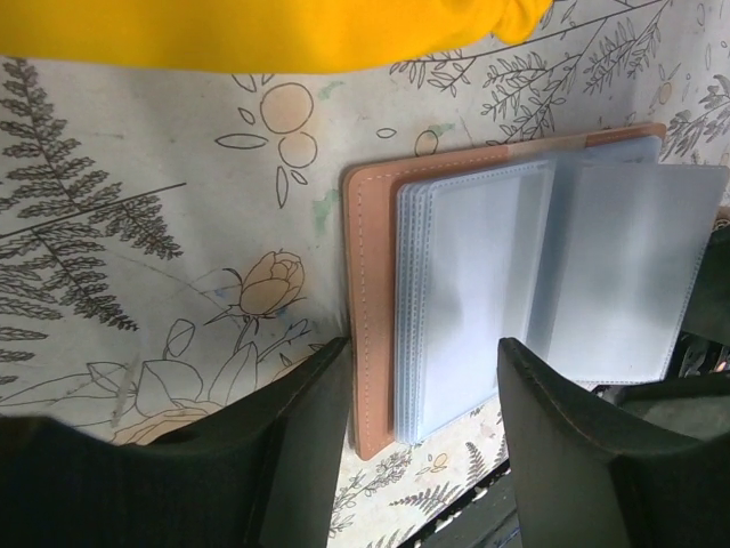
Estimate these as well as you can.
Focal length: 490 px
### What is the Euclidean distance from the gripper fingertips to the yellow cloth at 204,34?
approximately 10.0cm

